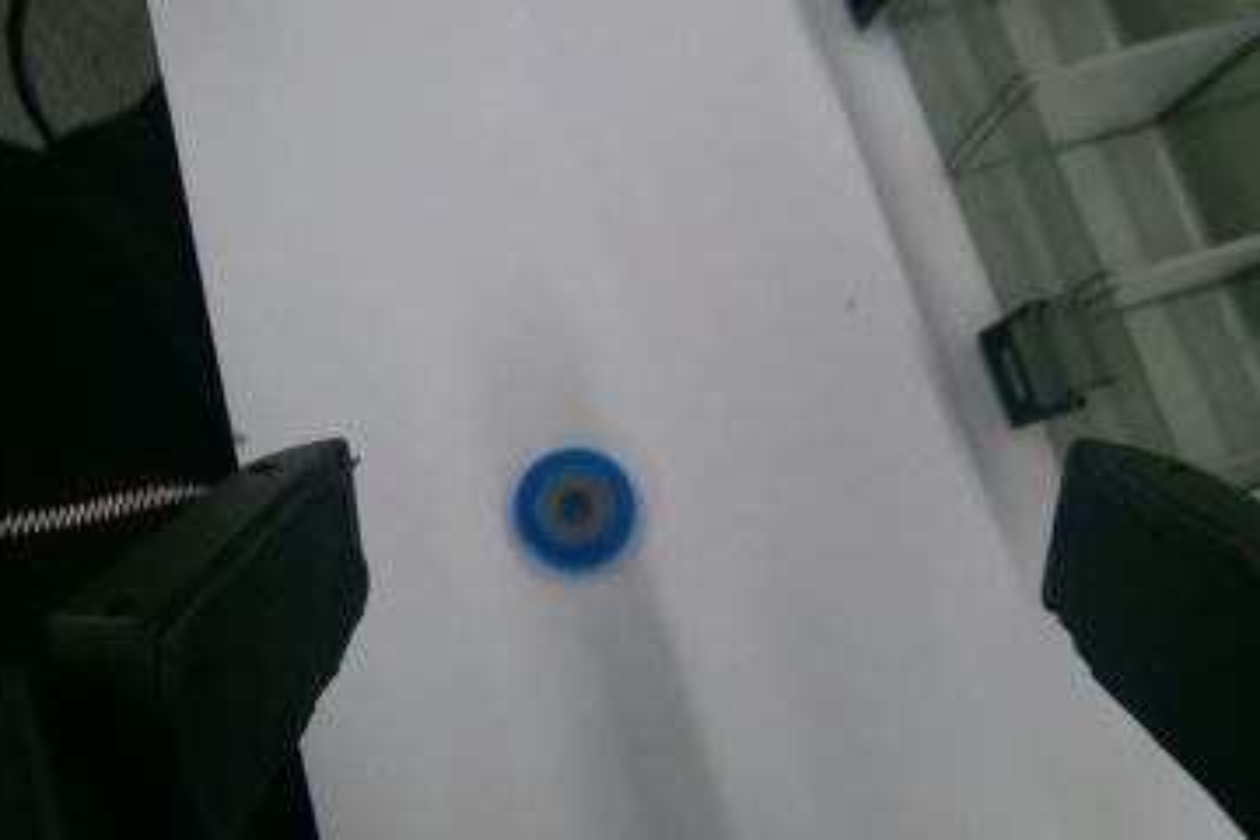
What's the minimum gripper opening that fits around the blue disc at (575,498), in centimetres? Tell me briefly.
A grasp on the blue disc at (575,498) requires a jaw opening of about 2.9 centimetres.
